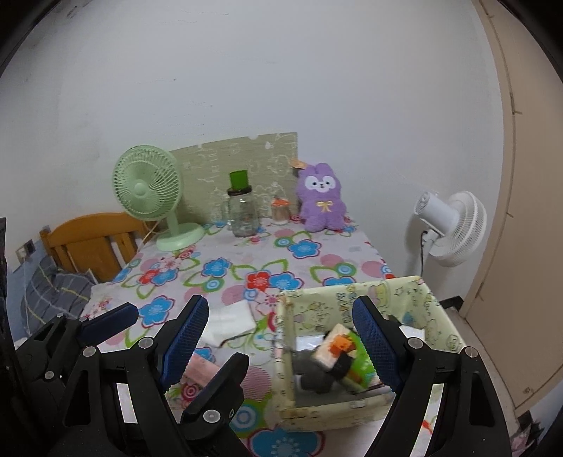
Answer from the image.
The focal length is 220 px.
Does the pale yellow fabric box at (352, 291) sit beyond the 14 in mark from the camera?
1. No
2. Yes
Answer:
1
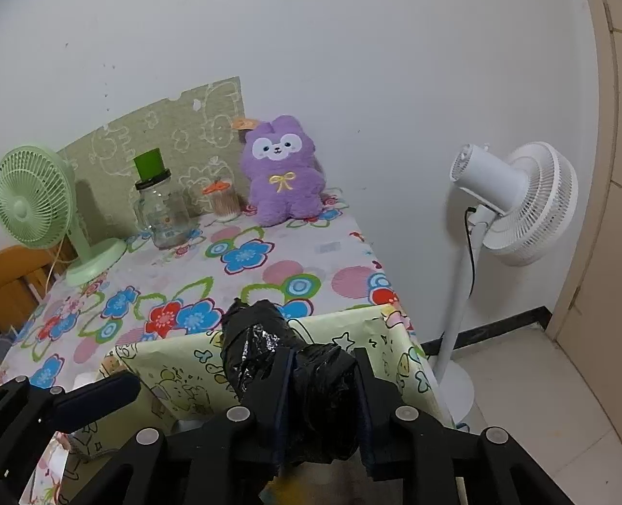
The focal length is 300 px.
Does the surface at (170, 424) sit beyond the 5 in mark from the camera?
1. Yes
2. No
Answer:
1
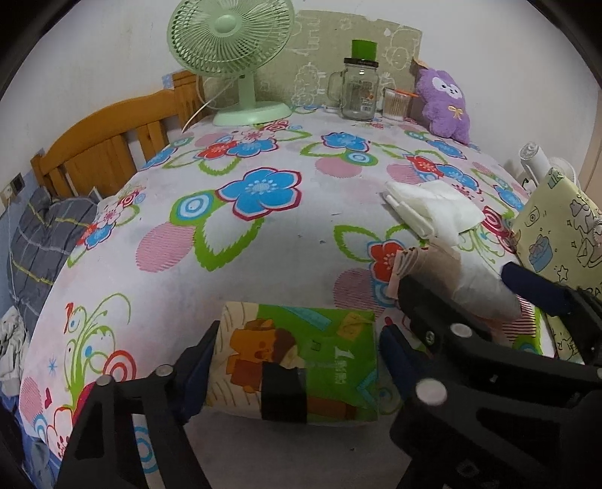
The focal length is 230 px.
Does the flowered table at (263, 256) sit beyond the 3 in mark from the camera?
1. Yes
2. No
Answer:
1
